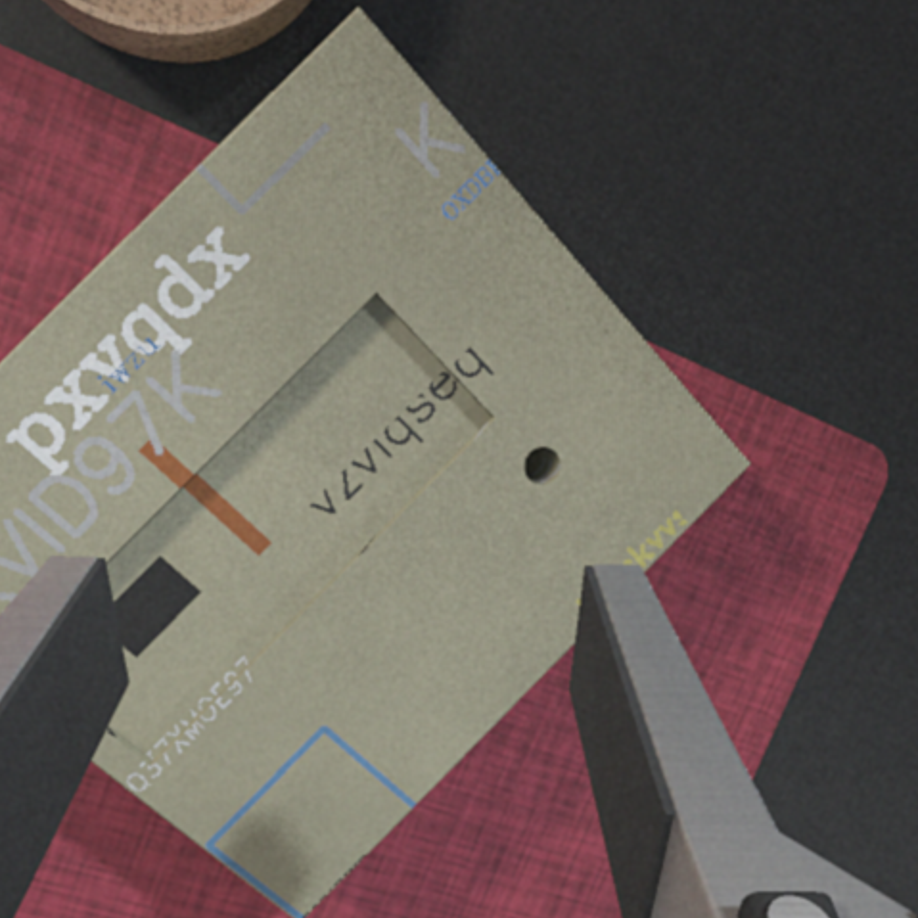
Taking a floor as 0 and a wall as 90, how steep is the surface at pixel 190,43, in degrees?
89°

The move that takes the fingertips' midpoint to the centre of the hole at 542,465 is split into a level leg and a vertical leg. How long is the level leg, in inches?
1.9 inches

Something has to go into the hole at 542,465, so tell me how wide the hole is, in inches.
0.3 inches

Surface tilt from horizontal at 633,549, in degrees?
0°

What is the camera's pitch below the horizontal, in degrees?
76°

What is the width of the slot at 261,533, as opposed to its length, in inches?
1.4 inches

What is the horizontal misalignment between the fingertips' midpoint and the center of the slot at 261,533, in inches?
0.5 inches

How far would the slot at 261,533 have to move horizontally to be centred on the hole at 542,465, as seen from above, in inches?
2.3 inches

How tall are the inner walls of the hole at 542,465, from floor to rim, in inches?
0.6 inches

